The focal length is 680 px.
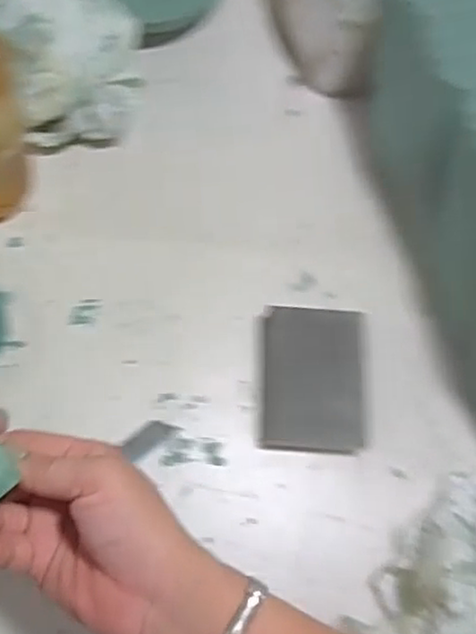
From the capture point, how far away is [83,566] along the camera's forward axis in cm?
31.2

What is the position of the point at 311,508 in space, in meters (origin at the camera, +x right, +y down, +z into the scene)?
(0.050, 0.136, 0.487)

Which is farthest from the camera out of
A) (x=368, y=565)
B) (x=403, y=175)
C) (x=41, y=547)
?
(x=403, y=175)

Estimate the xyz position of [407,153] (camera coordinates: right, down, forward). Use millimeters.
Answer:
(117, -115, 527)

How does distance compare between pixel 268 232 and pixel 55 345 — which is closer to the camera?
pixel 55 345

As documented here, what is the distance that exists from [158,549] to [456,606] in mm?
207

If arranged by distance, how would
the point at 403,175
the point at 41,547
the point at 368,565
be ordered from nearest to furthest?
the point at 41,547
the point at 368,565
the point at 403,175

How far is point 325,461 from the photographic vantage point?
49.8 centimetres

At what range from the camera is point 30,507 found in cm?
33.2

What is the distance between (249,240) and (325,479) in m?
0.195

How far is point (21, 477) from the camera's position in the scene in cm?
30.4

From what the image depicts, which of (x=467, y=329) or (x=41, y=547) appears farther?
(x=467, y=329)

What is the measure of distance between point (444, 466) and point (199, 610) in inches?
10.80

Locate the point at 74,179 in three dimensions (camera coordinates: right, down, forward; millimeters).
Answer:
(-135, -113, 556)

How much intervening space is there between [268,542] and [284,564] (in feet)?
0.059

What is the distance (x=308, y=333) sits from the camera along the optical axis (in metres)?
0.498

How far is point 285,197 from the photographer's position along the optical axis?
573 mm

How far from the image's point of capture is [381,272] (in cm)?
55.3

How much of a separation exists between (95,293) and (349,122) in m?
0.252

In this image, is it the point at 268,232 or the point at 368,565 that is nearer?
the point at 368,565

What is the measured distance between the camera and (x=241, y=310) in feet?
1.756

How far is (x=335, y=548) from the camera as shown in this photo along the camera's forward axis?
48.1 cm

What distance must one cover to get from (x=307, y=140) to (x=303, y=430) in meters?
0.245
